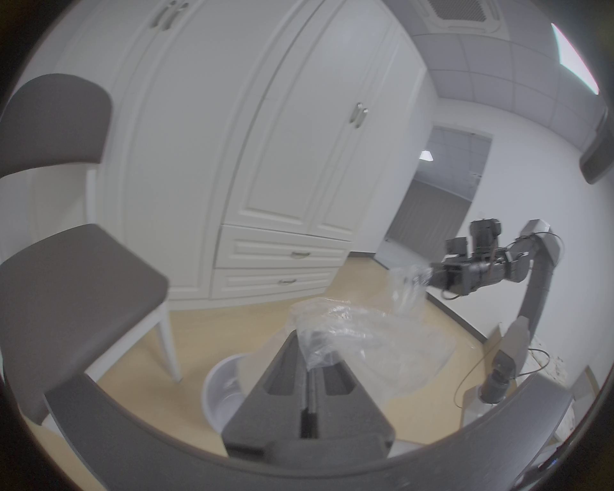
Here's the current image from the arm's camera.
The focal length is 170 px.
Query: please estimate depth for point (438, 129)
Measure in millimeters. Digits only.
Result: 2310
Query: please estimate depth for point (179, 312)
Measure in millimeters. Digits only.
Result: 604
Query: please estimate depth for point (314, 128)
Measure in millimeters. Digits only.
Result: 543
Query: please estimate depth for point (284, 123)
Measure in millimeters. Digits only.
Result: 479
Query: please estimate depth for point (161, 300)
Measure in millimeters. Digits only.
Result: 222
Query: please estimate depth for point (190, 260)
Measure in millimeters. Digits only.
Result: 539
